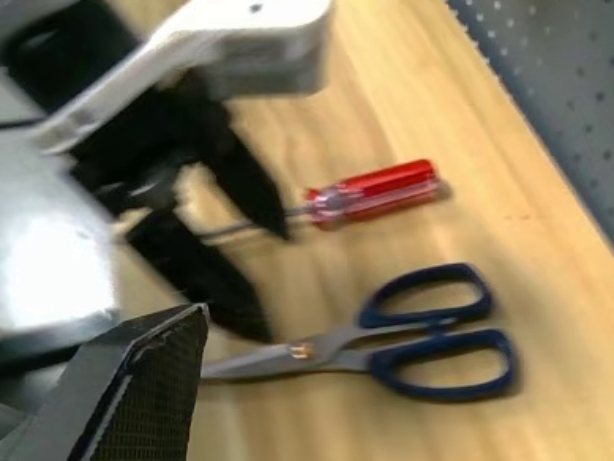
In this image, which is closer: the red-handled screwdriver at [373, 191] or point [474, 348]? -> point [474, 348]
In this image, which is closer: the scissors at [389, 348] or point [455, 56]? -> scissors at [389, 348]
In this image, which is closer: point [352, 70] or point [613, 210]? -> point [613, 210]
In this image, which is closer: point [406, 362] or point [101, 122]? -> point [101, 122]
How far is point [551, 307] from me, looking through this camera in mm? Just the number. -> 327
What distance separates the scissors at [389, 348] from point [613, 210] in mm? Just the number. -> 164
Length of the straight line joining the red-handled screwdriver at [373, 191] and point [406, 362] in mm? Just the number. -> 110
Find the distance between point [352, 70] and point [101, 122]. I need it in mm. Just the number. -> 278
